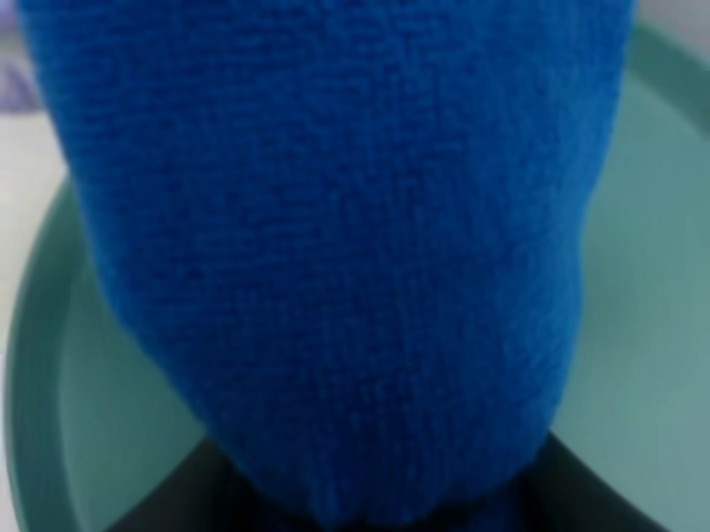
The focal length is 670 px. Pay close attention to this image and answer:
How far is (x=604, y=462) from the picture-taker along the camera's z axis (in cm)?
17.4

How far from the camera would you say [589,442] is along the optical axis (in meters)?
0.175

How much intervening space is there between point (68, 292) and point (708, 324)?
0.181 metres

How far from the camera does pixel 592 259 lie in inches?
7.59

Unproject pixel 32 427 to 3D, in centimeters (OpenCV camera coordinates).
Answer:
(-8.7, 4.3, 18.4)

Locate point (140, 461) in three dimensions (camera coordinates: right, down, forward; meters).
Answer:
(-0.058, 0.053, 0.185)

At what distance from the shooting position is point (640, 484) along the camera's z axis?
0.567 ft

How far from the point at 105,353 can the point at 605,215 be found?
15.0 cm

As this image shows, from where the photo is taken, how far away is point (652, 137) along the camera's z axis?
20.2 centimetres

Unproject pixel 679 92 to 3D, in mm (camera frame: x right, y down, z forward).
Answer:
(98, -54, 203)

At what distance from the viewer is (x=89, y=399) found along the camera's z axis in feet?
0.622

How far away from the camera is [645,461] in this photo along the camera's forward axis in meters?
0.174

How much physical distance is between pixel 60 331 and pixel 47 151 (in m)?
0.060

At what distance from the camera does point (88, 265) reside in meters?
0.201

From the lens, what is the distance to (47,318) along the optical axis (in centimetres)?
19.4
